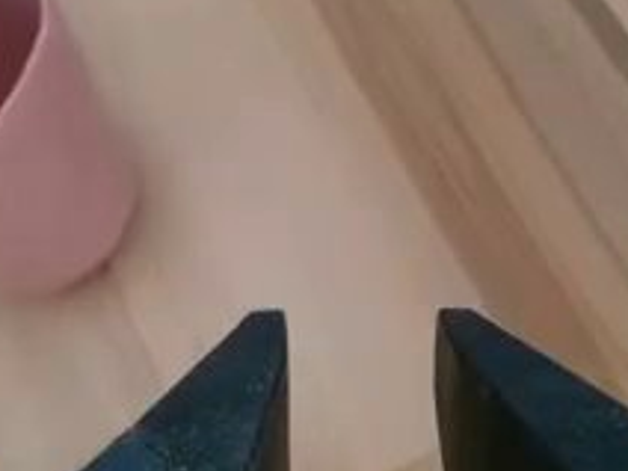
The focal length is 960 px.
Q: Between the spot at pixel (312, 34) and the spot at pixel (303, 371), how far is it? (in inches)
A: ~5.1 in
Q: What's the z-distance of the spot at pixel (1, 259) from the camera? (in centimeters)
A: ~28.8 cm
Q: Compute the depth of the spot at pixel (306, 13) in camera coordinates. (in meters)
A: ~0.369 m
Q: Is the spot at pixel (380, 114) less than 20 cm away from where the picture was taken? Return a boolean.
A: false
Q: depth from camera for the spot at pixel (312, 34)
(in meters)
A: ~0.366 m
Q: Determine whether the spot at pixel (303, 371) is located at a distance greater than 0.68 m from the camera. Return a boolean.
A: false
